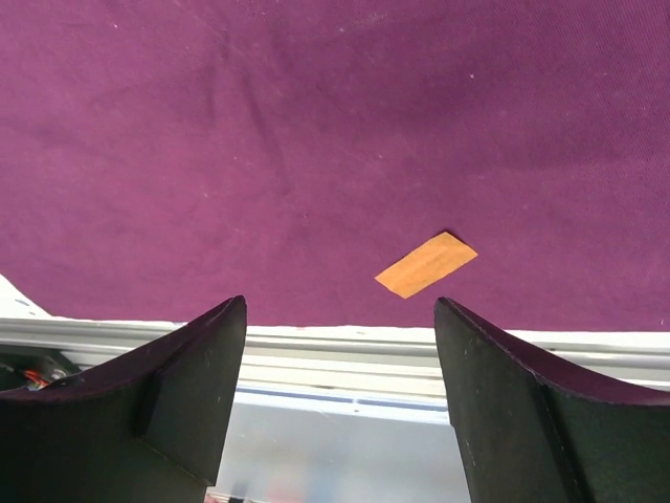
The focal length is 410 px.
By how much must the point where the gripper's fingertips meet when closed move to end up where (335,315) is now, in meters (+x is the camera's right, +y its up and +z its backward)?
(-0.004, -0.021, -0.129)

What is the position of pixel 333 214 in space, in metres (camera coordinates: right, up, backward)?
(-0.005, 0.023, -0.213)

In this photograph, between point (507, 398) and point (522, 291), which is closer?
point (507, 398)

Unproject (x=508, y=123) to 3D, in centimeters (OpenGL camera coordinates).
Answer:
(6.4, 5.3, -16.0)

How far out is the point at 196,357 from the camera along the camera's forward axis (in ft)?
0.33

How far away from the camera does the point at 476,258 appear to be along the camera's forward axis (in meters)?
0.21

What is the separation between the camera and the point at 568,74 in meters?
0.14

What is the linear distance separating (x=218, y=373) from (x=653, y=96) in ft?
0.56

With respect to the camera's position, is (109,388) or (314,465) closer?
(109,388)

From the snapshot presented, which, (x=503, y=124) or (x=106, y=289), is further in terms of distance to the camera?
(x=106, y=289)

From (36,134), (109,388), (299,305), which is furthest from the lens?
(299,305)

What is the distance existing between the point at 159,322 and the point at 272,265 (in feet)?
0.49

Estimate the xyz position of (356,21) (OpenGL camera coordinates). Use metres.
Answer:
(0.005, 0.084, -0.146)

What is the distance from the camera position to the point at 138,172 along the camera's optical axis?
0.728ft

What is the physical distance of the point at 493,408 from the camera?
0.304 feet

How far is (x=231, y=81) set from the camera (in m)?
0.17

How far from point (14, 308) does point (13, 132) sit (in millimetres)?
249

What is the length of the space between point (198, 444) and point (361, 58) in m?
0.14

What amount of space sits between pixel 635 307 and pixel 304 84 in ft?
0.66

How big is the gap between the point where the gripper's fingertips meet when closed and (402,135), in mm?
78

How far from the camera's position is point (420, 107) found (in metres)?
0.16

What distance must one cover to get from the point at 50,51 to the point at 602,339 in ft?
1.06

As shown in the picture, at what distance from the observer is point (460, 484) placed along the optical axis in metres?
0.46

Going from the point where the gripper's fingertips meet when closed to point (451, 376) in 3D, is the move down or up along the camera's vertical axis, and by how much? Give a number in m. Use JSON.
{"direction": "down", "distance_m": 0.019}

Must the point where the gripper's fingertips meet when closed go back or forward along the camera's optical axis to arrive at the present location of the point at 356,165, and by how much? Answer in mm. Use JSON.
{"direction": "forward", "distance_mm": 40}

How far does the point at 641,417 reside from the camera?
47mm

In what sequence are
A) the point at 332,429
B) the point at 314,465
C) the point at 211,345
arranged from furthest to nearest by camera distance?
the point at 314,465, the point at 332,429, the point at 211,345
